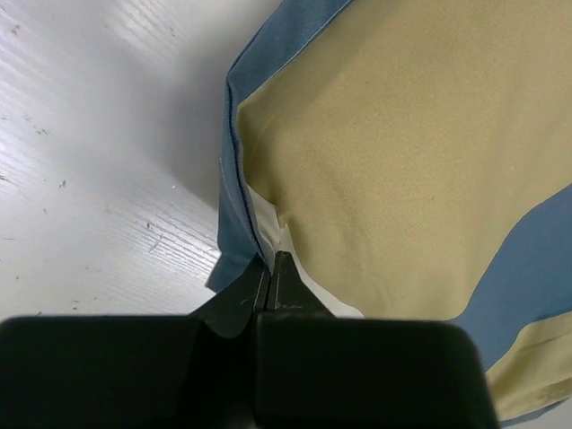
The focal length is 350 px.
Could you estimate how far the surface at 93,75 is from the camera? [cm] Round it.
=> 17 cm
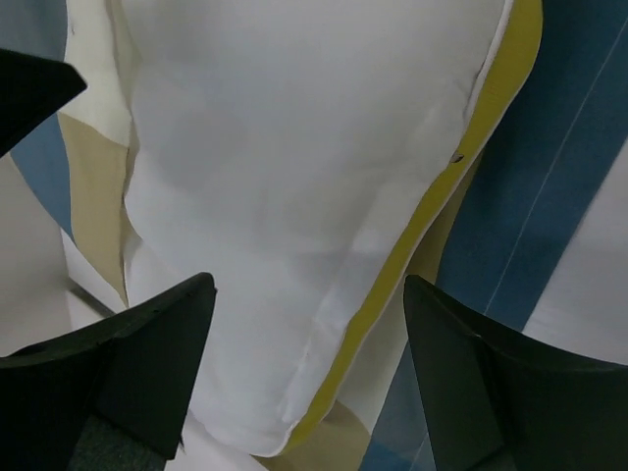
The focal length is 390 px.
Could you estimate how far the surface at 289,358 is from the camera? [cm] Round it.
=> 21 cm
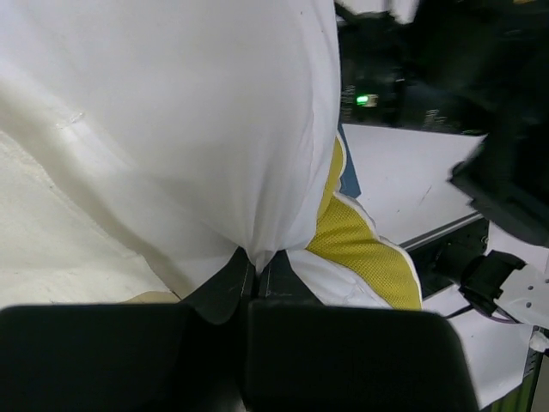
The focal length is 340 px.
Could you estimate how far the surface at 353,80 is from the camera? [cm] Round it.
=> 17 cm
